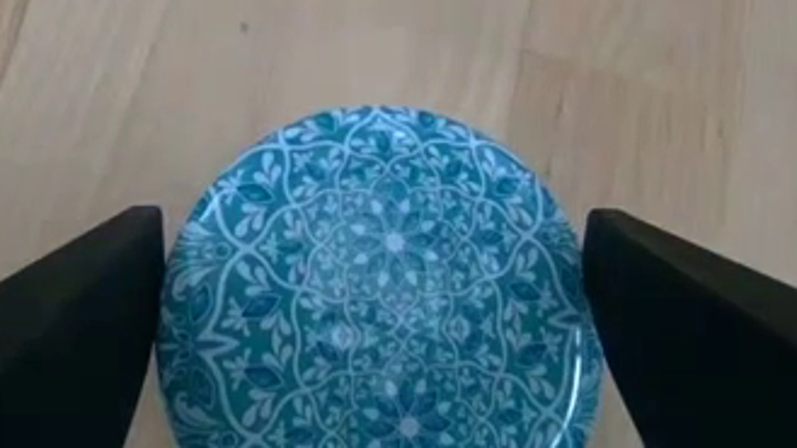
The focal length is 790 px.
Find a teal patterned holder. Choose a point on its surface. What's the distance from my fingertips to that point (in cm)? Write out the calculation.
Where the fingertips would meet: pixel (386, 244), depth ~ 10.9 cm
Teal patterned holder: pixel (381, 318), depth ~ 9.9 cm
Ahead = object depth - fingertip depth = 9.9 - 10.9 = -1.0 cm
Right of the fingertips ~ -0.1 cm
Down from the fingertips ~ 0.8 cm
Straight-line distance = sqrt(ahead**2 + right**2 + down**2) = sqrt((-1.0)**2 + (-0.1)**2 + 0.8**2) = 1.3 cm
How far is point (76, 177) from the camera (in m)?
0.139
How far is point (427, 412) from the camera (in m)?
0.097
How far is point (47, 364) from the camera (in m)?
0.070
